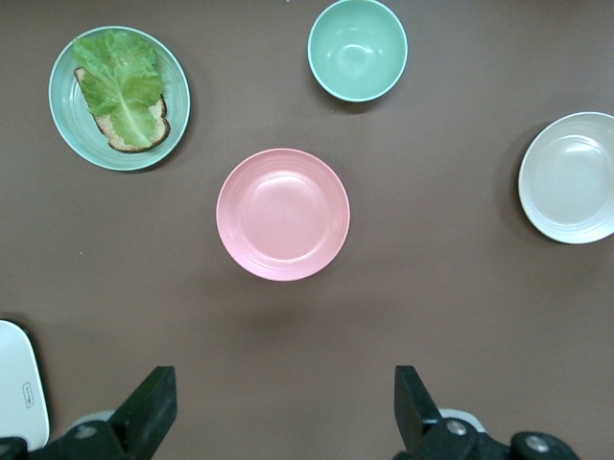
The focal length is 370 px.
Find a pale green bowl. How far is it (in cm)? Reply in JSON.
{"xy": [357, 47], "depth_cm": 53.6}
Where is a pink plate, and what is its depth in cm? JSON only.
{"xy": [282, 201], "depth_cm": 57.2}
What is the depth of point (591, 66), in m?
0.556
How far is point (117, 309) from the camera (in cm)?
59.0
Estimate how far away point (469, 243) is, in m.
0.587
